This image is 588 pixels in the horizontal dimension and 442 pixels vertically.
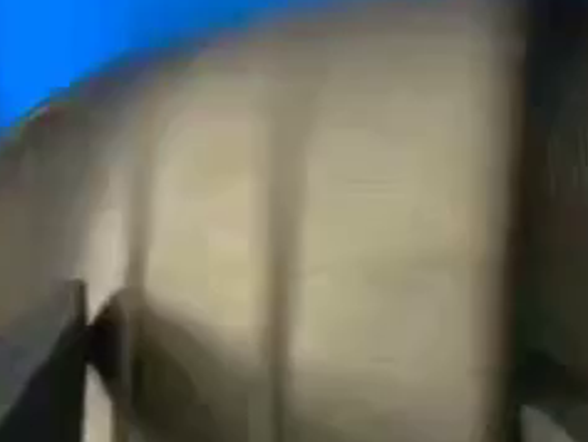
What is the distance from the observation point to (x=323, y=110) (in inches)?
3.41

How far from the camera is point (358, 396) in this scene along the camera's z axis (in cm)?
8.1

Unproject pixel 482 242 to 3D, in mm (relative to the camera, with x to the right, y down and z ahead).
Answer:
(17, 2, 77)

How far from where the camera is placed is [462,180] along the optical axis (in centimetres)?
7.9

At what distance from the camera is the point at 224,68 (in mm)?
96

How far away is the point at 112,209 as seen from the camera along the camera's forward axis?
9.9 centimetres

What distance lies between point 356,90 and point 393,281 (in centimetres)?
2.1

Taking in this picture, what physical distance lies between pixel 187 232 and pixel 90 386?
2.5cm

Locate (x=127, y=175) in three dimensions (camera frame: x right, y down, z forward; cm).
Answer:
(-2.1, -0.6, 9.8)

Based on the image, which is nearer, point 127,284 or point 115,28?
point 127,284

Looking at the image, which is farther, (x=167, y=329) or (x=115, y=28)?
(x=115, y=28)

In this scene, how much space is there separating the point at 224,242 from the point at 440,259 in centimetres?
2.4

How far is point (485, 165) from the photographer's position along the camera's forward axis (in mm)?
78

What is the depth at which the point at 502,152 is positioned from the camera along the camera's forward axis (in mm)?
78

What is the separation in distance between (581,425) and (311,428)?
25 millimetres

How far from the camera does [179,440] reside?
9.2 centimetres

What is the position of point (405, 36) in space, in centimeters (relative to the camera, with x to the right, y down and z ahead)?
(1.1, -2.0, 8.7)

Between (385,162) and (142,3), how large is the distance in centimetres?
16.4

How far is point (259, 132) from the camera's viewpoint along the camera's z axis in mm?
89

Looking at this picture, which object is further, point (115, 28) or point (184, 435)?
point (115, 28)

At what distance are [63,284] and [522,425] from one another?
5.7cm
